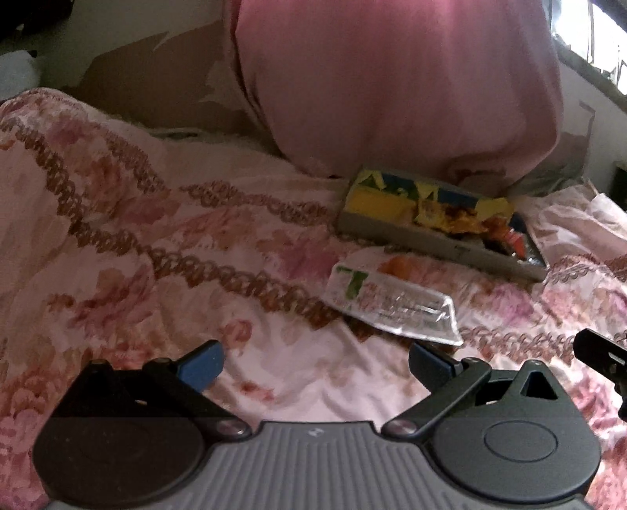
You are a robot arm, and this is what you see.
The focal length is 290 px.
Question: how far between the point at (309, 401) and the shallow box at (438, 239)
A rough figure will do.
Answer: 0.29 metres

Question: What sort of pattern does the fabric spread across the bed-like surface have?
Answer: The fabric has a floral pattern with darker, chain-like decorative bands running across it.

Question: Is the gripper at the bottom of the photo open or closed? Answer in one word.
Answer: Open

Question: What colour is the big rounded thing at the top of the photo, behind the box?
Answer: The big rounded thing is pink.

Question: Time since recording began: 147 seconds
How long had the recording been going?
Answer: The recording had been going for 147 seconds.

